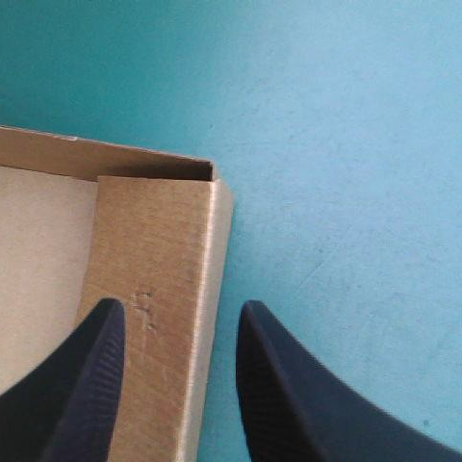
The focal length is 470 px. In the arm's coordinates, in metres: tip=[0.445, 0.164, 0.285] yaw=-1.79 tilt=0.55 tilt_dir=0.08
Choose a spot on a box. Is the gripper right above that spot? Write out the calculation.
Box: pixel (4, 228)
Spot straight below the gripper: (228, 306)
Offset right in the picture: about -0.159 m
Offset up in the picture: about 0.051 m
Picture right, in the arm's axes = (cos(yaw), sin(yaw)) = (cos(-1.79), sin(-1.79)) = (-0.217, -0.976)
Picture up, in the arm's axes = (-sin(yaw), cos(yaw)) = (0.976, -0.217)
Move = offset right * picture right + offset up * picture up = -0.159 * (-0.217, -0.976) + 0.051 * (0.976, -0.217) = (0.084, 0.144) m
Goal = tip + move = (0.445, 0.164) + (0.084, 0.144) = (0.529, 0.308) m
Distance to move = sqrt(0.084^2 + 0.144^2) = 0.167 m
Lined up (within 0.02 m)? 0.167 >= 0.02, so no
